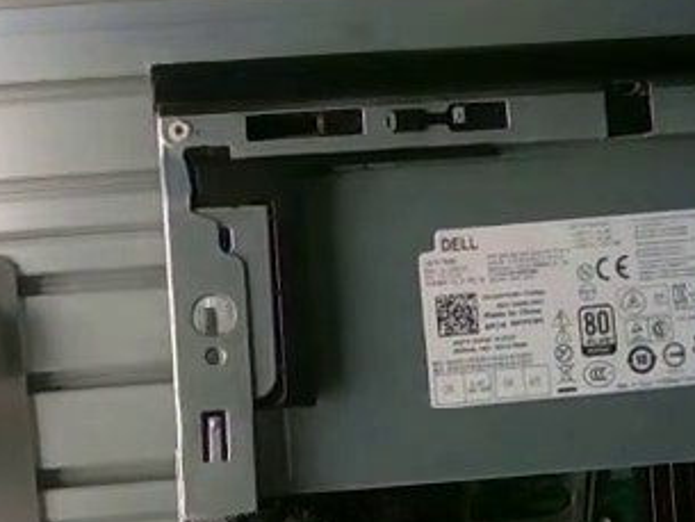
Estimate, in the real 3D scene, the distance from pixel (311, 327) to pixel (527, 420). Tell me briefly. Approximately 57 mm.
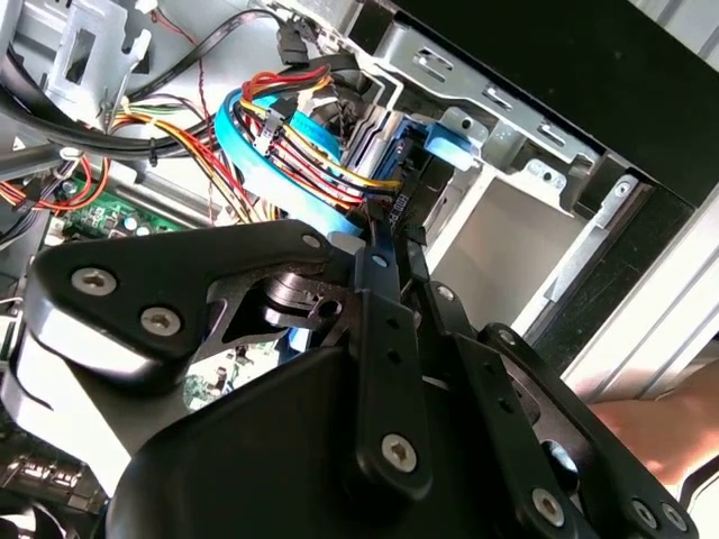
Estimate, in the real 3D scene, the distance from pixel (134, 310) to pixel (582, 476). Tell me briefly. Approximately 94 mm.
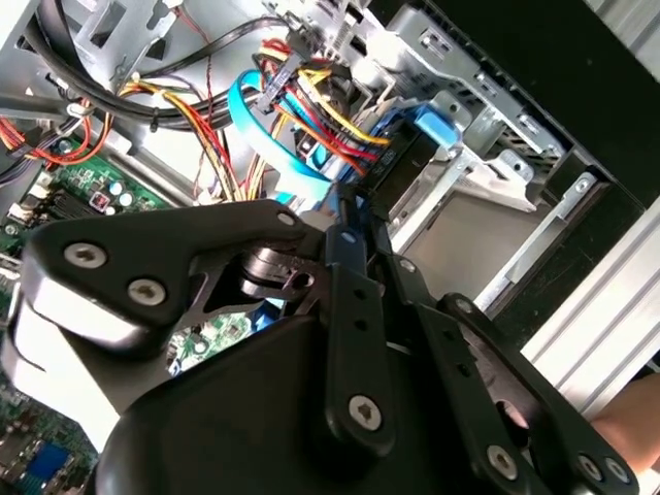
Estimate, in the real 3D scene, the distance from the disk located at (428, 130) to pixel (603, 402). Tell me briefly. Approximately 381 mm.
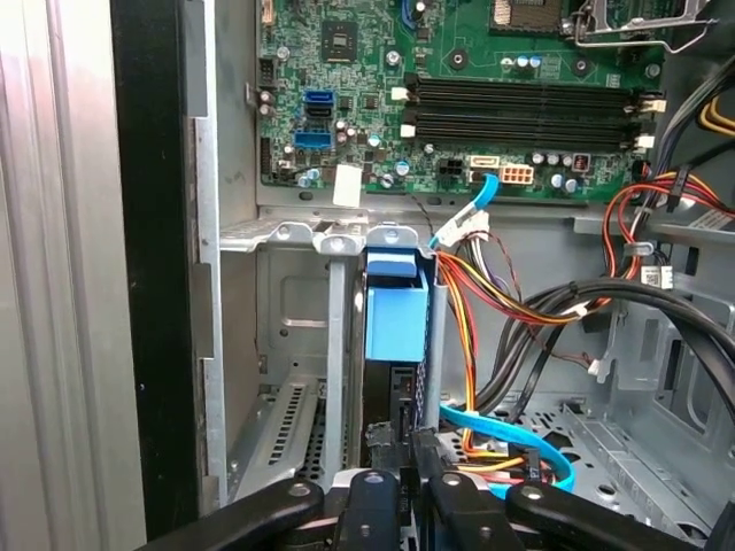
Estimate, in the real 3D scene, the distance from the green motherboard located at (378, 70) to the disk located at (397, 316). Tell me briefly. Approximately 181 mm.
